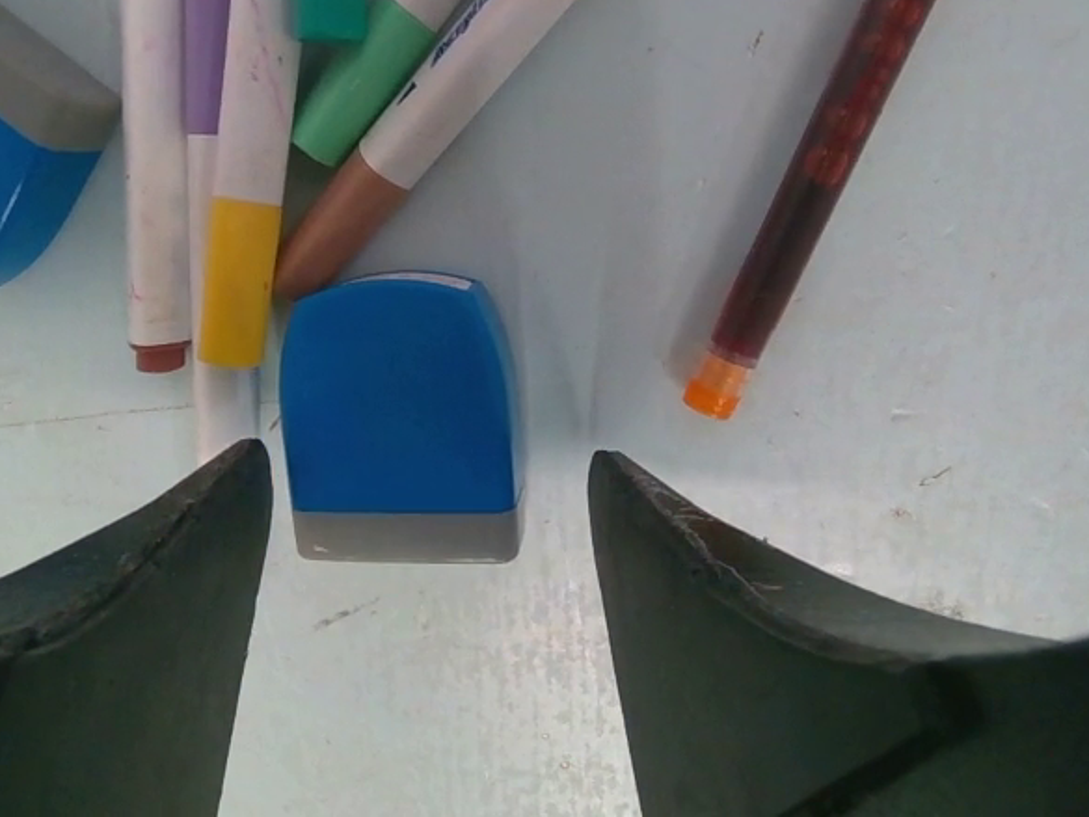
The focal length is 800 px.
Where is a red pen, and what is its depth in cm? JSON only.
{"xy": [812, 166], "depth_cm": 13.1}
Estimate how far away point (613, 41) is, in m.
0.138
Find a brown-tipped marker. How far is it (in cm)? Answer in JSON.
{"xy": [356, 222], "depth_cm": 14.6}
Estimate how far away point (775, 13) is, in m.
0.132
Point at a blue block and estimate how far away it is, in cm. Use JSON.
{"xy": [399, 388], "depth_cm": 14.1}
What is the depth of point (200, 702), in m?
0.106
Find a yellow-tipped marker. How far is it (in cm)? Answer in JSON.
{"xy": [239, 250], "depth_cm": 14.3}
